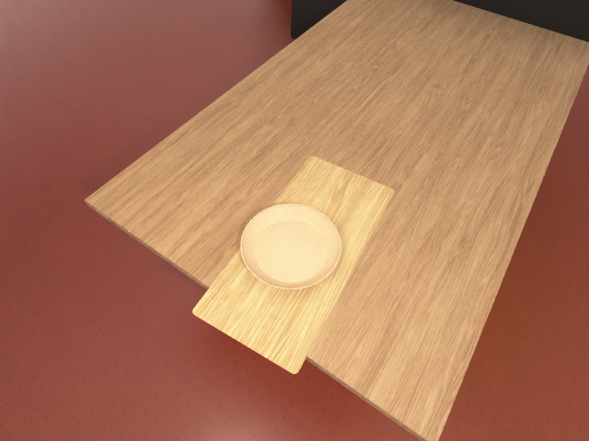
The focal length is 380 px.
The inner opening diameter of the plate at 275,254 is 237 mm.
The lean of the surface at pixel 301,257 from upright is 90 degrees.
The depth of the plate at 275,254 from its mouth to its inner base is 29 mm.
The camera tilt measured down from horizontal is 55 degrees.
